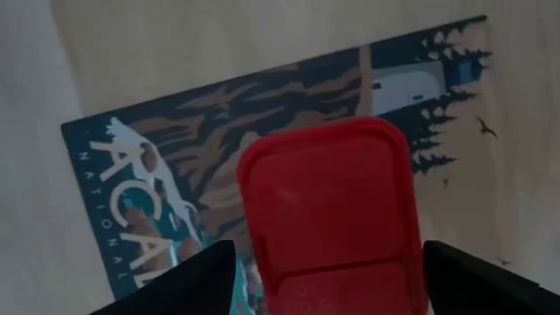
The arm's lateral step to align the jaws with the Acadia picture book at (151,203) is 8.8 centimeters left.
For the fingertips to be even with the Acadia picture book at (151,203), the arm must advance 8.1 centimeters.
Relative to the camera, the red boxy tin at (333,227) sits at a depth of 9.9 centimeters.
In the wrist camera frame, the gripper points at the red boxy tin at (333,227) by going up.
